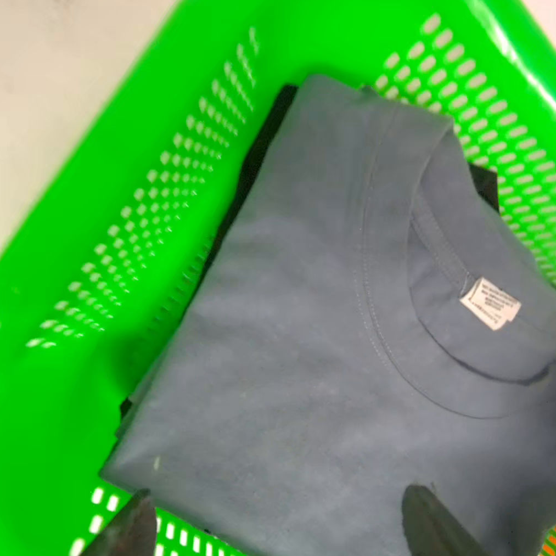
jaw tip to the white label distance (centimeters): 15.3
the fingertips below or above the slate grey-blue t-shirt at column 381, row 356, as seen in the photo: below
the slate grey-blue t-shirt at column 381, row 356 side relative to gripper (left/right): right
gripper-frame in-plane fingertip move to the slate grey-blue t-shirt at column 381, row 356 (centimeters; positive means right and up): (+4.8, -2.2)
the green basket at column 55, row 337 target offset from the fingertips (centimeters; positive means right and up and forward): (-8.3, +1.5, +5.0)
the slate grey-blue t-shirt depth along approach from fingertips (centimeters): 9.1
